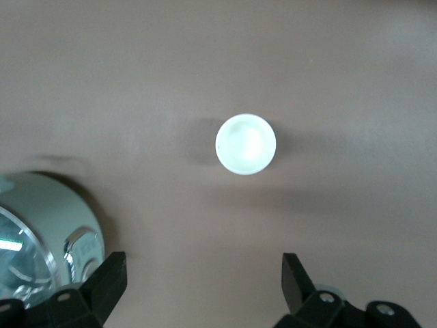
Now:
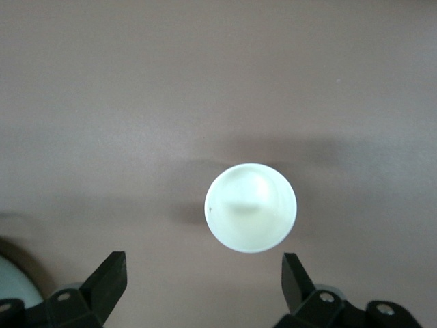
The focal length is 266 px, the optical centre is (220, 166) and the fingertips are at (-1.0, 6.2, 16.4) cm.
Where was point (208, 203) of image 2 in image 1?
[217, 143]
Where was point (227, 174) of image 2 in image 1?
[231, 123]
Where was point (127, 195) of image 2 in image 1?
[156, 144]
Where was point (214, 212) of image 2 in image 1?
[221, 149]
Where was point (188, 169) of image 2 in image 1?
[202, 125]
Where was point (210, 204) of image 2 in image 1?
[219, 143]
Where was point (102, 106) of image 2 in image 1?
[137, 77]
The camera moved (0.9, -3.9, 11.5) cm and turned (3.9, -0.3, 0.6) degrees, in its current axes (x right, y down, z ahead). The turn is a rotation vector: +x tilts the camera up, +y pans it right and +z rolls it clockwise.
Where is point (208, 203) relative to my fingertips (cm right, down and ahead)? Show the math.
In image 1: (217, 143)
Lens distortion: small
Without the rotation = (217, 143) rotated by (-3.9, 0.3, -0.6) degrees = (218, 161)
Disparity in y = 161 − 203 = -42 px
Pixels from centre = 161 − 166 = -5 px
Depth = (focal length × move down − pixels from centre × move ahead) / disparity = (266 × (-3.9) − (-5) × 11.5) / (-42) = (-1037.4 − (-57.5)) / (-42) = -979.9 / (-42) = 23.3 cm
Right of the camera = (x − centre x) × depth / focal length = (208 − 220) × 23.3 / 266 = -1.1 cm
Down from the camera = (y − centre y) × depth / focal length = (203 − 166) × 23.3 / 266 = 3.2 cm
From the fingertips = (right, down, depth) − fingertips = (-1.1, 3.2, 23.3) − (-1.0, 6.2, 16.4) = (-0.1, -3.0, 6.9) cm
Between the fingers? no
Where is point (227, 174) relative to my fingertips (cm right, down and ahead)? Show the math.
In image 1: (231, 123)
Lens distortion: small
Without the rotation = (231, 123) rotated by (-3.9, 0.3, -0.6) degrees = (232, 141)
Disparity in y = 141 − 174 = -33 px
Pixels from centre = 141 − 166 = -25 px
Depth = (focal length × move down − pixels from centre × move ahead) / disparity = (266 × (-3.9) − (-25) × 11.5) / (-33) = (-1037.4 − (-287.5)) / (-33) = -749.9 / (-33) = 22.7 cm
Right of the camera = (x − centre x) × depth / focal length = (227 − 220) × 22.7 / 266 = 0.6 cm
Down from the camera = (y − centre y) × depth / focal length = (174 − 166) × 22.7 / 266 = 0.7 cm
From the fingertips = (right, down, depth) − fingertips = (0.6, 0.7, 22.7) − (-1.0, 6.2, 16.4) = (1.6, -5.5, 6.3) cm
Between the fingers? no
